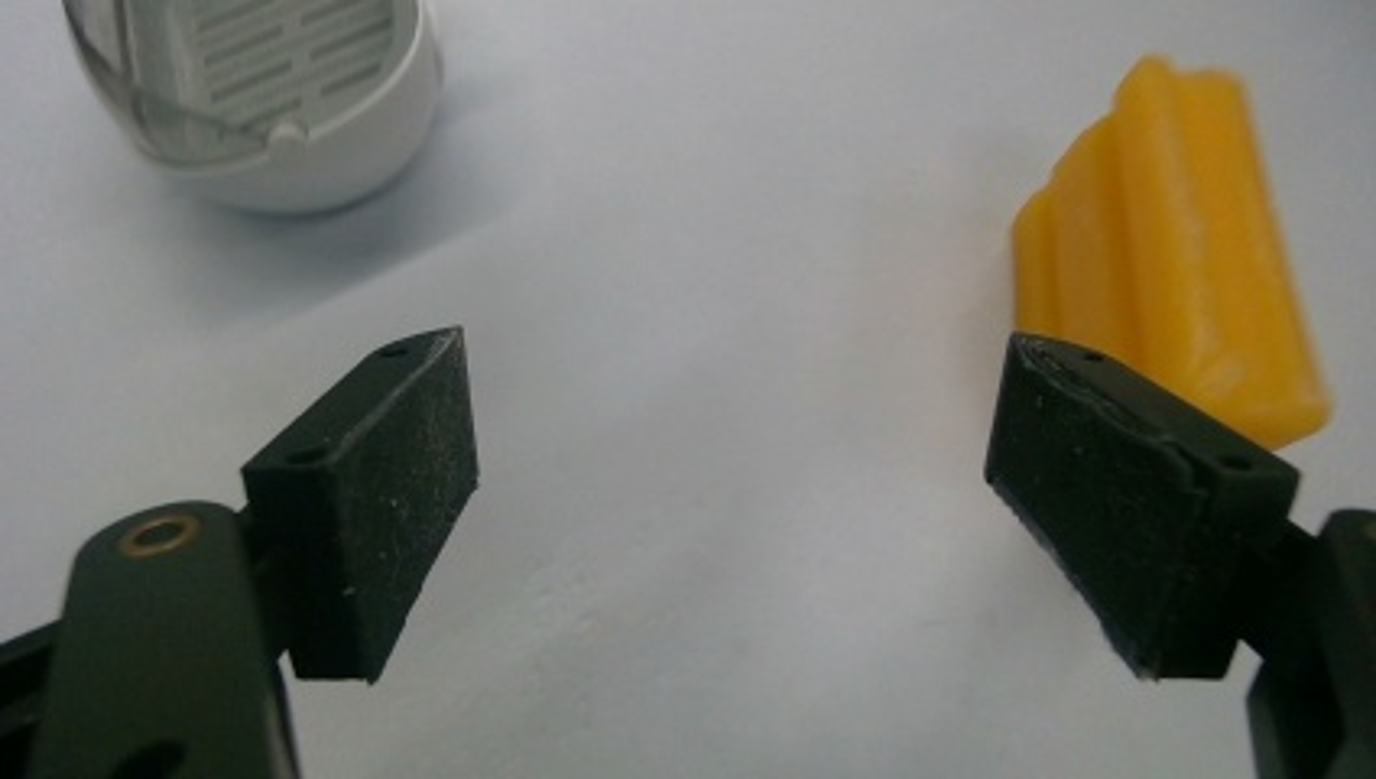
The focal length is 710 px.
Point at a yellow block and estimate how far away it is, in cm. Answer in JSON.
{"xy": [1150, 251], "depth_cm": 16.4}
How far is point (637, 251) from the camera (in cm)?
22.6
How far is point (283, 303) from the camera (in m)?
0.21
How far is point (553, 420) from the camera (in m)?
0.20
